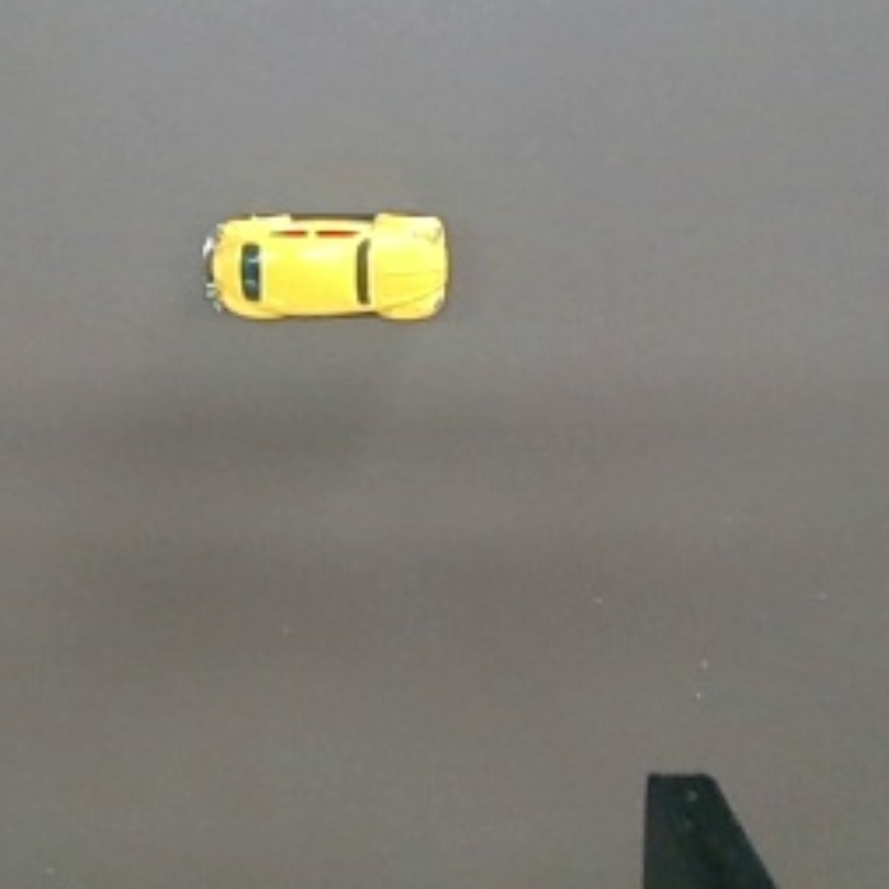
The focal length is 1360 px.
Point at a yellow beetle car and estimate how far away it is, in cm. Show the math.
Location: (267, 264)
Endpoints: (204, 267), (446, 267)
Size in pixels = 446 - 204 = 242 px
Real size ~ 10.9 cm
Depth = focal length * real size / size in pixels = 1360 * 10.9 / 242 = 61.3 cm
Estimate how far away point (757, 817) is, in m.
0.671
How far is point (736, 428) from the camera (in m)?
0.642
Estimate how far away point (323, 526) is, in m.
0.655
